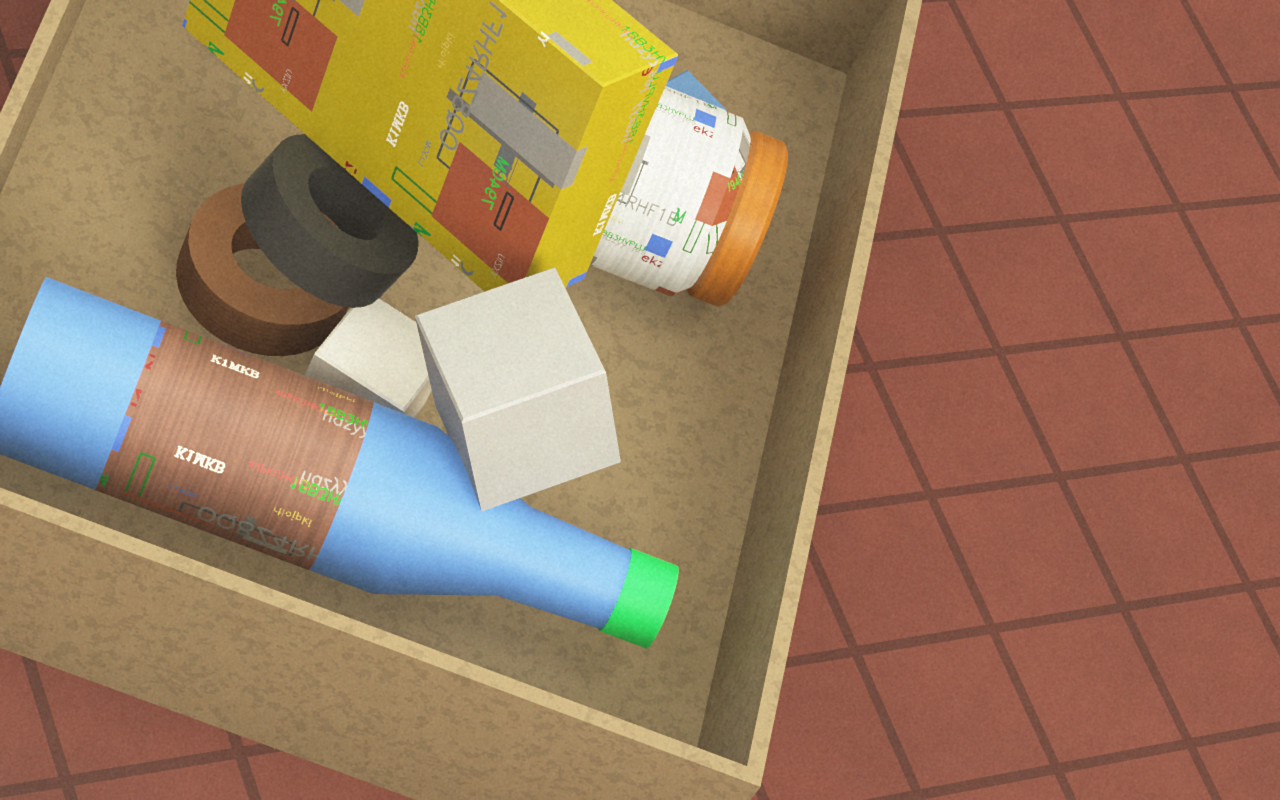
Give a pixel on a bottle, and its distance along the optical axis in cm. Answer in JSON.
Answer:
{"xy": [295, 469], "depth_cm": 111.1}

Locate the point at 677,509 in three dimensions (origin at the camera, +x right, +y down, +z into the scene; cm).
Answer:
(1.3, 3.9, 122.6)

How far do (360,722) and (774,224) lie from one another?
0.32m

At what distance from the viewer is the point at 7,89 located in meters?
1.24

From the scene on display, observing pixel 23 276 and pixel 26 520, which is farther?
pixel 23 276

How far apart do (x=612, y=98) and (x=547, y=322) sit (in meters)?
0.08

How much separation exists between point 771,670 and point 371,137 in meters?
0.23

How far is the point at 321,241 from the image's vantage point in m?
1.15

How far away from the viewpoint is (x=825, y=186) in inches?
52.61

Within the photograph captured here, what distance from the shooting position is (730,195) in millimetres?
1235

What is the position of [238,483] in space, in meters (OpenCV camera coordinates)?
(-0.130, 0.027, 1.111)

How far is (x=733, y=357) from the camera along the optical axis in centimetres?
127.7

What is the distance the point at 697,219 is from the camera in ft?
4.04

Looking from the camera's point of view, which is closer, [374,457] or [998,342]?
[374,457]

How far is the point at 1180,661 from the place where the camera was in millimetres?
1269

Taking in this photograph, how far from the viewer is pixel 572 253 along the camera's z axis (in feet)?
3.80

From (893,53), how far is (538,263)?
22.3cm

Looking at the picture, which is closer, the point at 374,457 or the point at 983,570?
the point at 374,457
